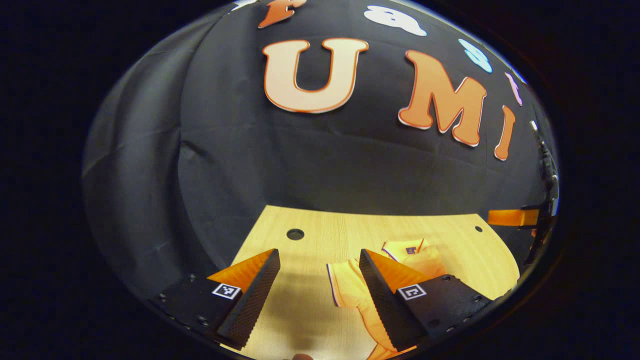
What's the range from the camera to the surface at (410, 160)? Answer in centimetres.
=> It's about 47.4 centimetres away.
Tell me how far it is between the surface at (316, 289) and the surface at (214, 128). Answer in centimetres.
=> Close to 62.0 centimetres.
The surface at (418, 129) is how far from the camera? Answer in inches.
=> 16.2 inches.
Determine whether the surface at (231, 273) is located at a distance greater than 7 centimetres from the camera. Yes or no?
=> yes
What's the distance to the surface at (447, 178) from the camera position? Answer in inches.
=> Roughly 19.1 inches.
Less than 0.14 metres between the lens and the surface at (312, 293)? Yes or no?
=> no
